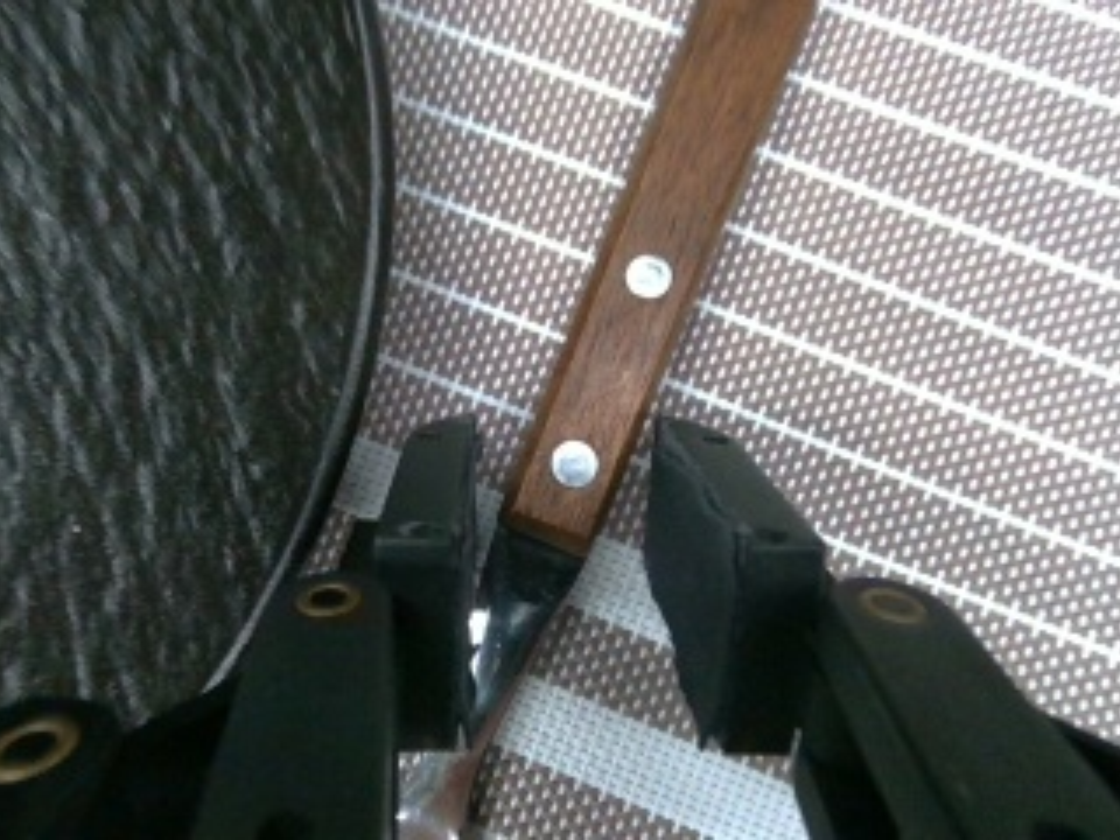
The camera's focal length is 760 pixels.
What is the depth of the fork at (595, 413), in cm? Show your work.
True span ≈ 1.2 cm
Edges: (546, 393), (640, 432)
Apparent span = √((640 − 546)² + (432 − 393)²) = 102 px
Distance = focal length × true span / apparent span = 760 × 1.2 / 102 = 8.9 cm
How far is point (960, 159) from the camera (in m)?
0.117
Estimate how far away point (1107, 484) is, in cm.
11.3
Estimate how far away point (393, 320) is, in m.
0.119
